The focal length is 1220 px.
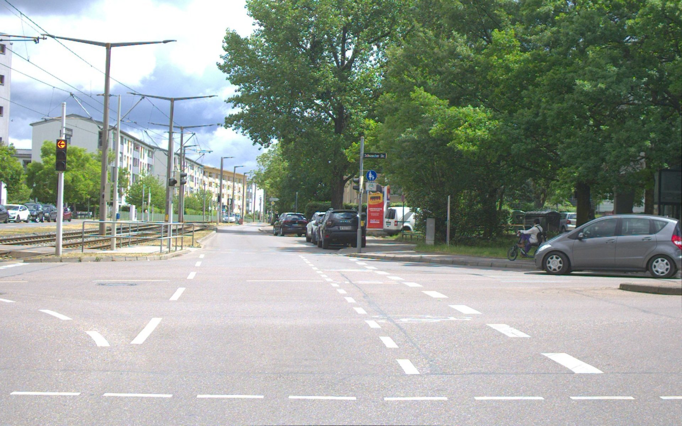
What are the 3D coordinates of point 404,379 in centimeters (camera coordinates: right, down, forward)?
(56, 144, 1030)

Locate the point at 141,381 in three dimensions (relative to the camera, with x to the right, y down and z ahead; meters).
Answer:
(-1.61, 1.40, 9.94)

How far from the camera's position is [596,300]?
19.6m

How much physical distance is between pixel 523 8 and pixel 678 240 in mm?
19482

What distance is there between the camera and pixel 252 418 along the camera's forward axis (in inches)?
330

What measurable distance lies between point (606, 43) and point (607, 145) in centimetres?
303

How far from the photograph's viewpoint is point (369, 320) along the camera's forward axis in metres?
15.7

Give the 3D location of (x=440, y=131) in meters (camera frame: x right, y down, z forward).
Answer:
(3.63, -2.72, 43.42)

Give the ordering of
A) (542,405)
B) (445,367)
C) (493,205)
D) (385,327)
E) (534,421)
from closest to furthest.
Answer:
(534,421)
(542,405)
(445,367)
(385,327)
(493,205)

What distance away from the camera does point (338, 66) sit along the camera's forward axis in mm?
79186

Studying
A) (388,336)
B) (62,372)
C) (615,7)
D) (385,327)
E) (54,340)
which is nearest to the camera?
(62,372)

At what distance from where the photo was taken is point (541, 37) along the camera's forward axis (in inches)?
1695

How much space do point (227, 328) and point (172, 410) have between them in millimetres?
5531

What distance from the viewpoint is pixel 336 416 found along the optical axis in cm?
859

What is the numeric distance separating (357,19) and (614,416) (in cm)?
7225

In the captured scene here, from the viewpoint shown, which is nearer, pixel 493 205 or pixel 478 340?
pixel 478 340

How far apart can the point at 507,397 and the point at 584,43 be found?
27.9 m

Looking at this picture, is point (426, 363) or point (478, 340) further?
point (478, 340)

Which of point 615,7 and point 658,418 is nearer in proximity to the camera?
point 658,418

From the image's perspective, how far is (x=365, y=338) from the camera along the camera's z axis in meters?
13.6

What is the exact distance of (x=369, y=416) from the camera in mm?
8582

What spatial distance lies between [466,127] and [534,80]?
2.92 meters

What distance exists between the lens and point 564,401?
9298 millimetres
